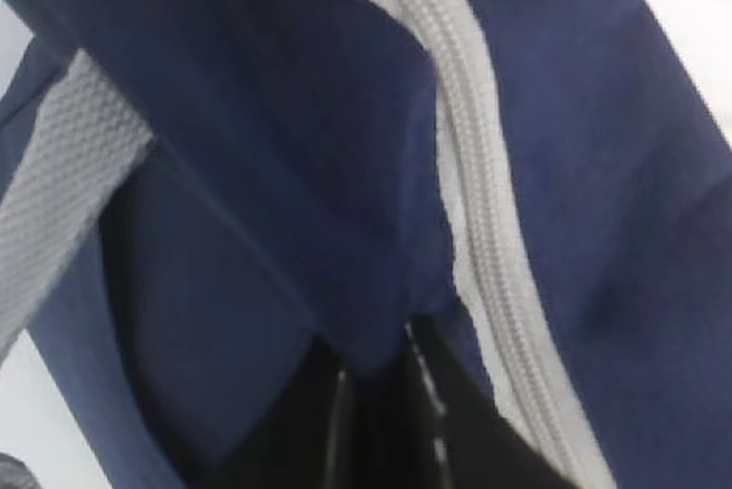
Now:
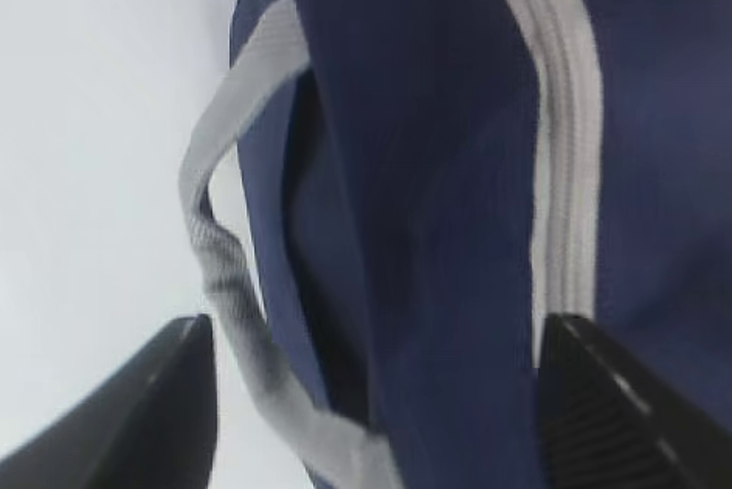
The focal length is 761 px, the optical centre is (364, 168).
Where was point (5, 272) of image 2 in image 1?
out of view
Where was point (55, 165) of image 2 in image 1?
out of view
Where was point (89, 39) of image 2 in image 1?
out of view
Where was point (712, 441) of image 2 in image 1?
on the gripper
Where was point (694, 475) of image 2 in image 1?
on the gripper
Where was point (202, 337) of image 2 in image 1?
on the gripper
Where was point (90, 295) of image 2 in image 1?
out of view
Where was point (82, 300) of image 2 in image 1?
out of view
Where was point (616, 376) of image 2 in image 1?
on the gripper
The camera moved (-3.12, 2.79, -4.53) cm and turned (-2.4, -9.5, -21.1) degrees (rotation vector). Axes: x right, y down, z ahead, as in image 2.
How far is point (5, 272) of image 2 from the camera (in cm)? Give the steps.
In image 1: out of view, so can't triangulate
Depth by eye ≈ 37.5 cm
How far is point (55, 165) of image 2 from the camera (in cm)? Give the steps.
In image 1: out of view, so can't triangulate
Depth by eye ≈ 38.4 cm
